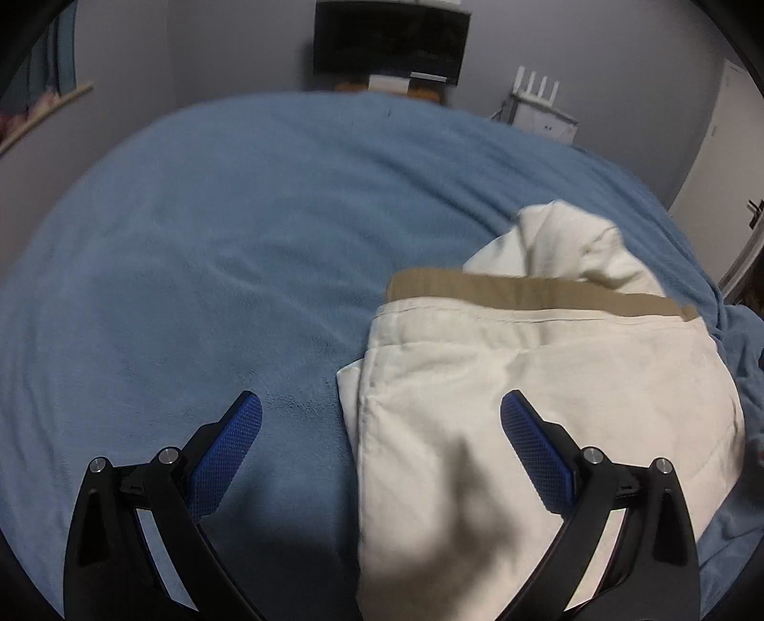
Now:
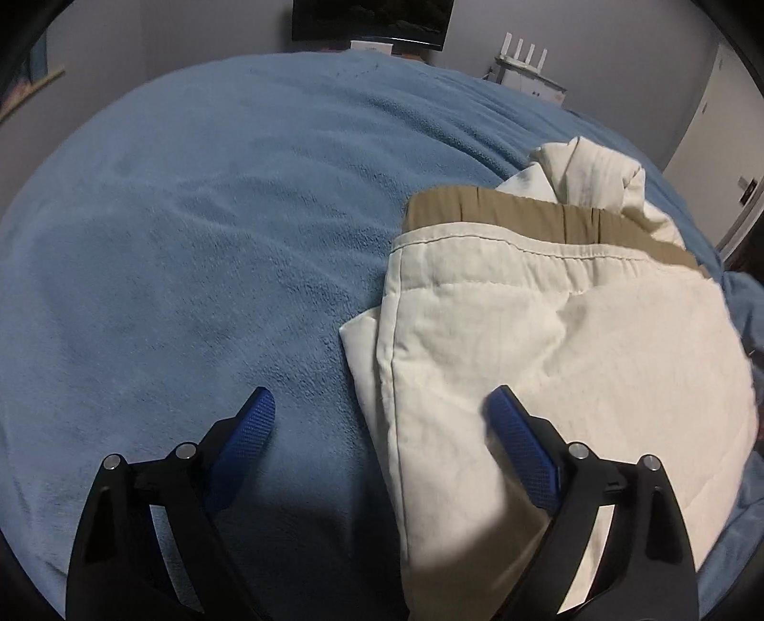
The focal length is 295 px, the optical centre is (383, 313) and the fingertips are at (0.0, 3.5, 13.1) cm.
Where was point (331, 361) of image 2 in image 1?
[329, 396]
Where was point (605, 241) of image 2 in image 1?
[556, 307]
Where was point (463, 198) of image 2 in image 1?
[429, 278]
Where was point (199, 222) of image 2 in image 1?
[232, 280]
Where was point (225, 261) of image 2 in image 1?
[253, 314]
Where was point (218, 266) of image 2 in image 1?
[248, 318]
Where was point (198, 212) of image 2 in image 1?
[231, 272]
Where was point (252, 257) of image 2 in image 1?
[274, 312]
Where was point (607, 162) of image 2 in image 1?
[570, 231]
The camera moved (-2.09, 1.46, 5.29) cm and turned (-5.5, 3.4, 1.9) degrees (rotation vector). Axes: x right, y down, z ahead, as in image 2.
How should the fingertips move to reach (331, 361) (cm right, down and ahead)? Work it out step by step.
In image 1: (329, 396)
Lens distortion: small
With the camera's turn undone = (329, 396) rotated by (5.5, -3.4, -1.9) degrees = (314, 369)
Shift in x = 314 − 331 = -17 px
Pixels from centre = 314 − 383 = -69 px
Depth = (focal length × move right − pixels from centre × move ahead) ÷ shift = (295 × (-2.09) − (-69) × 5.29) ÷ (-17) = (-616.55 − (-365.01)) ÷ (-17) = -251.54 ÷ (-17) = 14.8 cm
Right of the camera = (x − centre x) × depth ÷ focal length = (331 − 383) × 14.8 ÷ 295 = -2.6 cm
Down from the camera = (y − centre y) × depth ÷ focal length = (361 − 313) × 14.8 ÷ 295 = 2.4 cm
Offset = (right, down, depth) − fingertips = (-2.6, 2.4, 14.8) − (0.0, 3.5, 13.1) = (-2.6, -1.1, 1.7) cm
Would the fingertips close on that exact spot? no
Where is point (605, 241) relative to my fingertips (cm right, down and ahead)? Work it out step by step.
In image 1: (556, 307)
Lens distortion: too large to triangulate
Estimated depth ≈ 13.8 cm
Right of the camera ≈ 13.6 cm
Down from the camera ≈ -4.4 cm
Offset = (right, down, depth) − fingertips = (13.6, -4.4, 13.8) − (0.0, 3.5, 13.1) = (13.6, -7.9, 0.7) cm
Would the fingertips close on that exact spot? no
